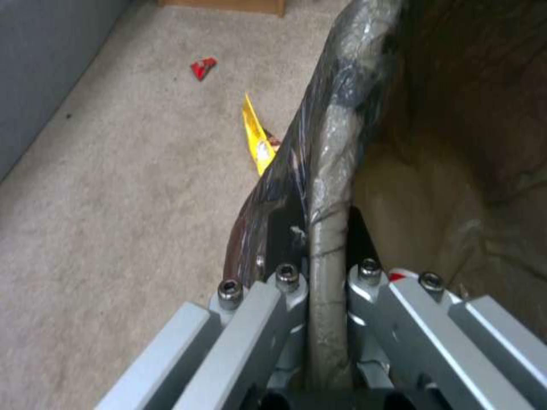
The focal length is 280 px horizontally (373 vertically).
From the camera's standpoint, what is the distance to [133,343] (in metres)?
0.384

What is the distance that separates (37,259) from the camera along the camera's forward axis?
0.443 metres

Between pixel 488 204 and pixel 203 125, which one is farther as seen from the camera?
pixel 203 125

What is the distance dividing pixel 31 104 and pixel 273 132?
490 millimetres

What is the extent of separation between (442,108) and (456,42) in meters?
0.040

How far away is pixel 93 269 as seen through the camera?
1.434 feet

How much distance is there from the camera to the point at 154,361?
0.066 m

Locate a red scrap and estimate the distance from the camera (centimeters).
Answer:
(203, 68), 69.7 centimeters

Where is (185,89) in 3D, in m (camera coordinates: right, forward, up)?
(-0.212, 0.667, 0.212)

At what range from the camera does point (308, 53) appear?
29.30 inches

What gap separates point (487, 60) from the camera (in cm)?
15.9

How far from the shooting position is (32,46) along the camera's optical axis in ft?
1.781

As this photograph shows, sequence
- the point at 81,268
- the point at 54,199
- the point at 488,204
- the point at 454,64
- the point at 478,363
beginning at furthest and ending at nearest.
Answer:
the point at 54,199
the point at 81,268
the point at 488,204
the point at 454,64
the point at 478,363

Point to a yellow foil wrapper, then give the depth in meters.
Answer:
(256, 143), 0.542 meters

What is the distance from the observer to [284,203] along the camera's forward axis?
141 millimetres

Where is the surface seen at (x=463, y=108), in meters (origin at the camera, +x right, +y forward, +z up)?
(0.123, 0.180, 0.048)

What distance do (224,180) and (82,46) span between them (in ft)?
1.554

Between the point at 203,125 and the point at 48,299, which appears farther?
the point at 203,125

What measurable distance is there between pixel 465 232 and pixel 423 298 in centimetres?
16.4
